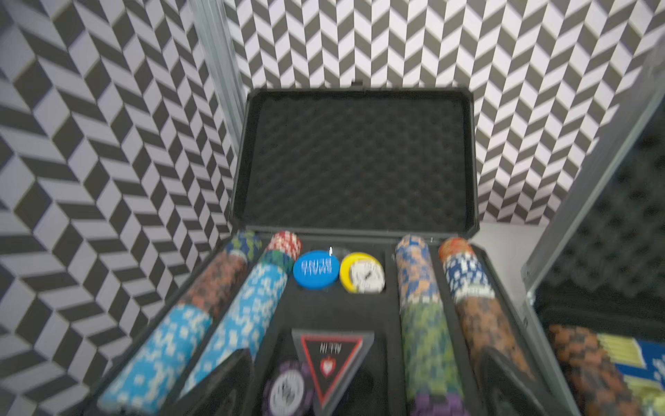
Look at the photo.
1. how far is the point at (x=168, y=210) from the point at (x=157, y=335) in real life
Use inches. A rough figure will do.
8 inches.
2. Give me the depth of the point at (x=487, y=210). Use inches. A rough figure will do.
17 inches.
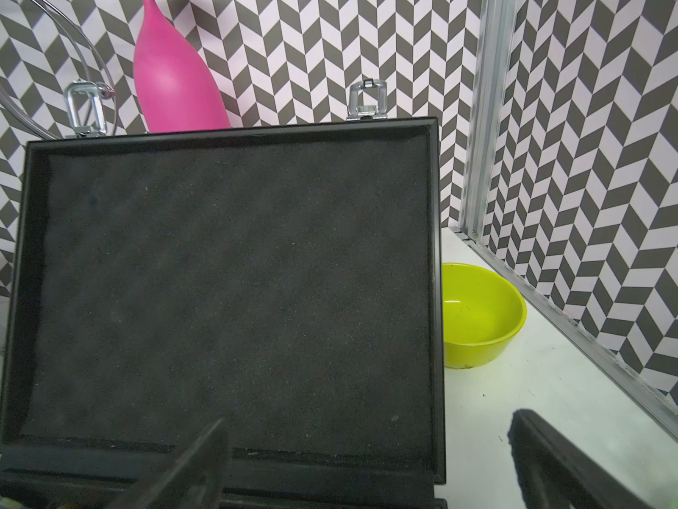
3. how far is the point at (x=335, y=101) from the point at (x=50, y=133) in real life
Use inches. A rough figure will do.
15 inches.
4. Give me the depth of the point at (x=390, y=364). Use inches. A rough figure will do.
7 inches.
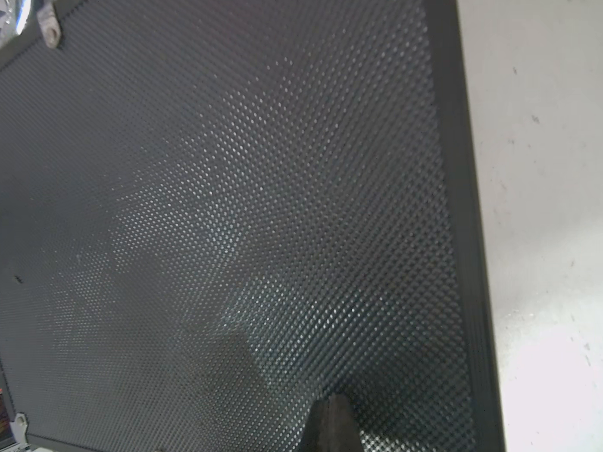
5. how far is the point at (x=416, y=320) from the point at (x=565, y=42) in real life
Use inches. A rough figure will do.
4 inches.
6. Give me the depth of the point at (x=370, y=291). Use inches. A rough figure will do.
3 inches.
